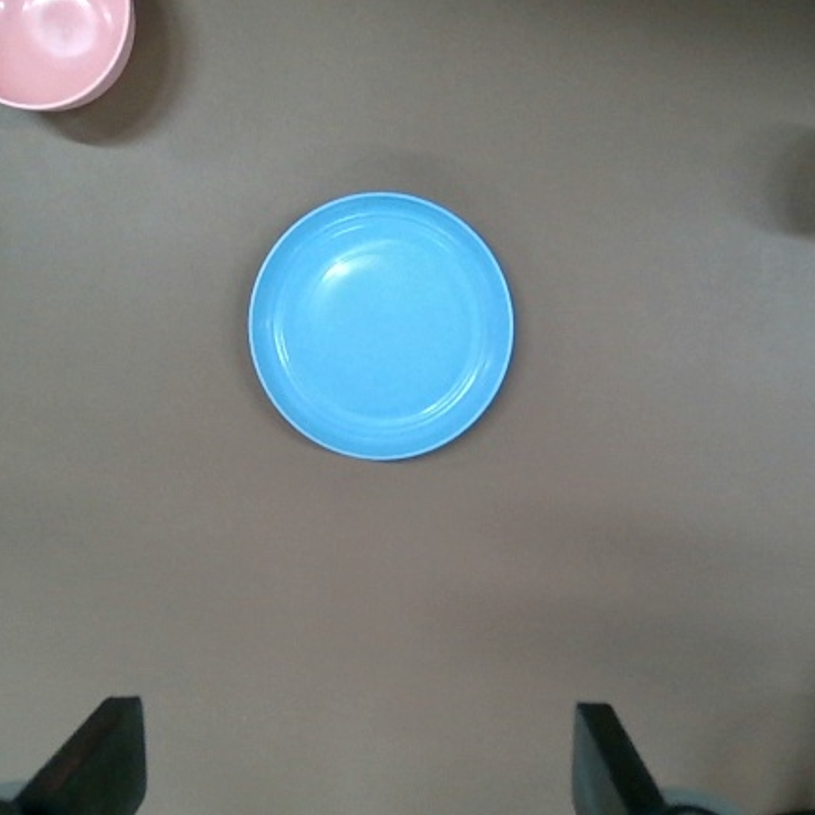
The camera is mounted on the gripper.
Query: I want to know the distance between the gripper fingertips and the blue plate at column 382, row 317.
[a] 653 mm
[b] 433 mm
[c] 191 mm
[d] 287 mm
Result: b
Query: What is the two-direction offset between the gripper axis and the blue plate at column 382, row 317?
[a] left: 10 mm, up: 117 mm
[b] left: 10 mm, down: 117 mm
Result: a
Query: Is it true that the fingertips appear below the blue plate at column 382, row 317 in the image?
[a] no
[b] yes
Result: b
